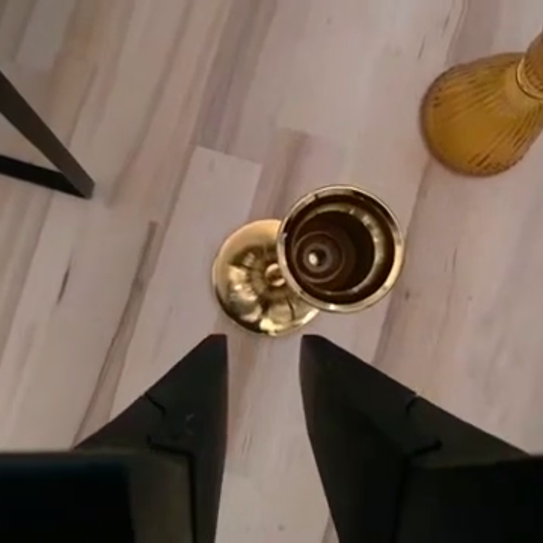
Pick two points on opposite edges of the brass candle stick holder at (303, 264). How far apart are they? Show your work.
Actual span ~ 2.7 cm
Edges: (286, 218), (332, 312)
Span in the image = sqrt((332 - 286)**2 + (312 - 218)**2) = 105 px
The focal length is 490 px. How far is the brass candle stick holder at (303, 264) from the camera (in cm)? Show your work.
Distance from the camera = focal length * actual span / span in the image = 490 * 2.7 / 105 = 12.6 cm
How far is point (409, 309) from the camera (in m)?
0.286
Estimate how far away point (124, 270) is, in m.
0.284
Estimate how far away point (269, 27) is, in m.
0.295
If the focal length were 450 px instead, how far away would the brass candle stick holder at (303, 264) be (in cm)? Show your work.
Distance from the camera = focal length * actual span / span in the image = 450 * 2.7 / 105 = 11.6 cm
